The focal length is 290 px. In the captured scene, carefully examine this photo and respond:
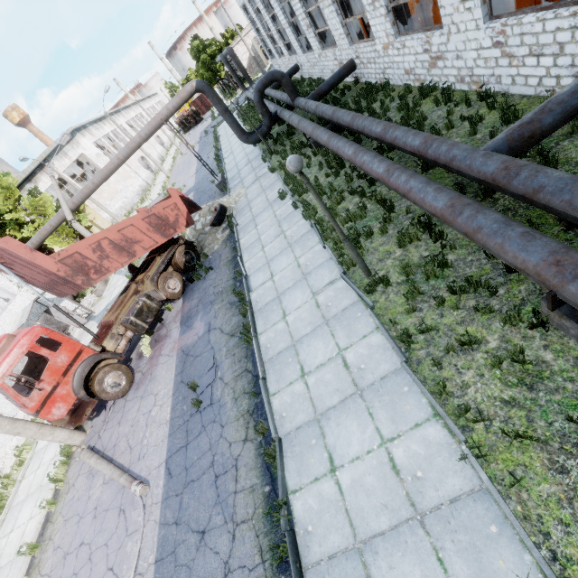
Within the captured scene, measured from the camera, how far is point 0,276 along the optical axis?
17.5m

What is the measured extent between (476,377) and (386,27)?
43.2ft

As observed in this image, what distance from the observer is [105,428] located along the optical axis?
10.2 meters

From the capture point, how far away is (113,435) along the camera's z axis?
31.6 feet

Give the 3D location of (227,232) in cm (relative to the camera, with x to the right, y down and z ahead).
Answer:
(-305, -278, 1423)

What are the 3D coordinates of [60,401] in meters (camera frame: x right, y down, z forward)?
(-7.17, 3.52, 9.05)

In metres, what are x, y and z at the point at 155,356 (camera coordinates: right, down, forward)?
(-5.14, 2.60, 11.16)

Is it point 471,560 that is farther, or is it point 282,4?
point 282,4

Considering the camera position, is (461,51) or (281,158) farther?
(281,158)

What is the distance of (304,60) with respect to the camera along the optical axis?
72.3ft

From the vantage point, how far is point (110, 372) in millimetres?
10305

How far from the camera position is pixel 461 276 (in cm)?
572

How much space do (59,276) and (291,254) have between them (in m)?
7.78

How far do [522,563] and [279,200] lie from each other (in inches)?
487

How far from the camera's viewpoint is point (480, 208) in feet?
15.9

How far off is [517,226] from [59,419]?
13210 mm

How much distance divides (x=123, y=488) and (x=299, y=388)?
5.88 meters

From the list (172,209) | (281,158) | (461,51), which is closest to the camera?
(461,51)

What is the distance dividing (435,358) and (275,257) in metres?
6.47

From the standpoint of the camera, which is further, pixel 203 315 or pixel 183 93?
pixel 183 93

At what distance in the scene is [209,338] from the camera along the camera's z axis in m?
9.70

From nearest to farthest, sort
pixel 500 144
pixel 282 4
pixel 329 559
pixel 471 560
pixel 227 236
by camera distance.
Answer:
pixel 471 560 → pixel 329 559 → pixel 500 144 → pixel 227 236 → pixel 282 4

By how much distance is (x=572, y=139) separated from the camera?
610cm
